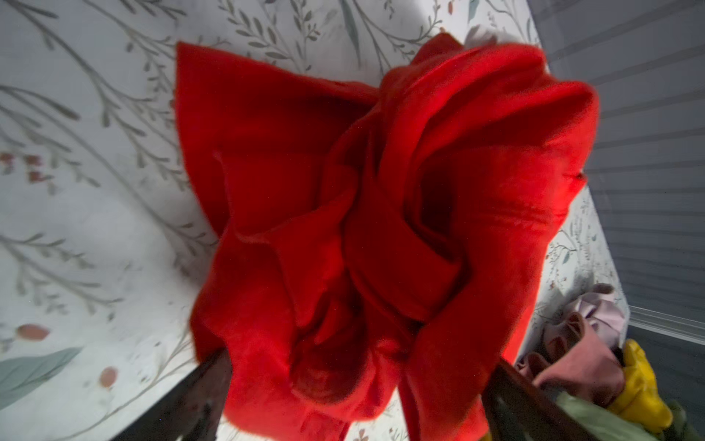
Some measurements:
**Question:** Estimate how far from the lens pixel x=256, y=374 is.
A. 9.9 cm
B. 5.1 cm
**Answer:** A

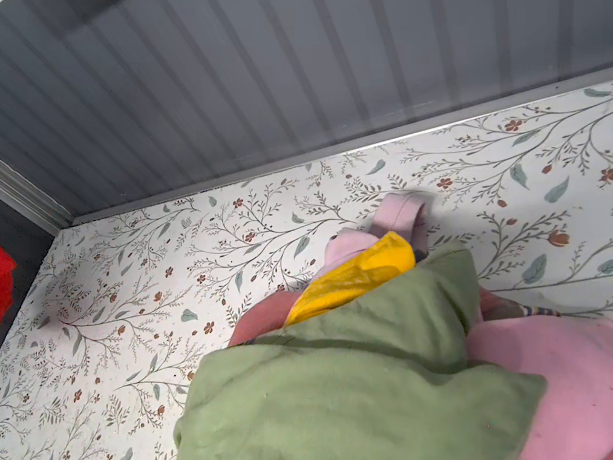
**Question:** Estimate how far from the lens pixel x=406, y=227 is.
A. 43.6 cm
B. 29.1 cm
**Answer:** A

